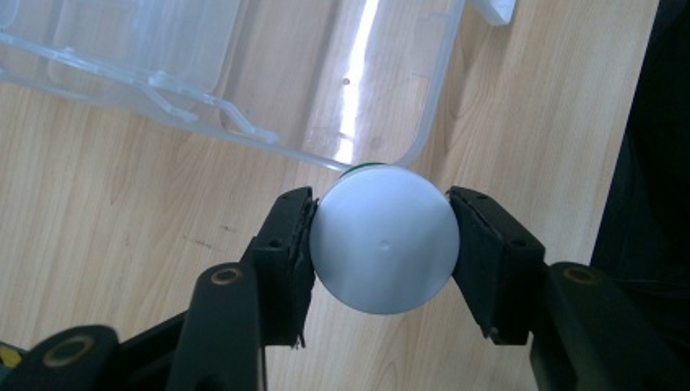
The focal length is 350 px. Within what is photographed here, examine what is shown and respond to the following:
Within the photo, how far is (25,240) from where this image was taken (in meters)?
0.340

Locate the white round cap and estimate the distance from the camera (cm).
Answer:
(386,240), 9.0 cm

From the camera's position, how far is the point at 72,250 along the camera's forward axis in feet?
1.094

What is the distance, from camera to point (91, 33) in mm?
334

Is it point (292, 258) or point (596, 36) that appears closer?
point (292, 258)

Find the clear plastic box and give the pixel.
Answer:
(202, 74)

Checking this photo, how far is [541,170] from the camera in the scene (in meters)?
0.281

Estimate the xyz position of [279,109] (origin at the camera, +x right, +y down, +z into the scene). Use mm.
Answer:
(-58, -75, 309)

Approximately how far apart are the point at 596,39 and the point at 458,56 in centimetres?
10.6

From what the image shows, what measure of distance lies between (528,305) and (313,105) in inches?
10.24

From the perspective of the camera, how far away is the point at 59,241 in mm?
335

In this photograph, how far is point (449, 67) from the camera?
0.291 meters

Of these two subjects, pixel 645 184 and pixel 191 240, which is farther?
pixel 645 184

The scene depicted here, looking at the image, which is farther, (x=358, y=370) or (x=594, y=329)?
(x=358, y=370)

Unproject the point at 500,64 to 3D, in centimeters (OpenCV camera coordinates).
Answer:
(12.6, -10.7, 28.5)

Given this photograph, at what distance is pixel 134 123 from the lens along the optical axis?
0.326 m

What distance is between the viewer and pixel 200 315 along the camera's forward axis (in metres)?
0.059

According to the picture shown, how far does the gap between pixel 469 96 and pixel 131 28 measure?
314 mm

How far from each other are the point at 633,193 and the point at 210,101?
1.375 feet
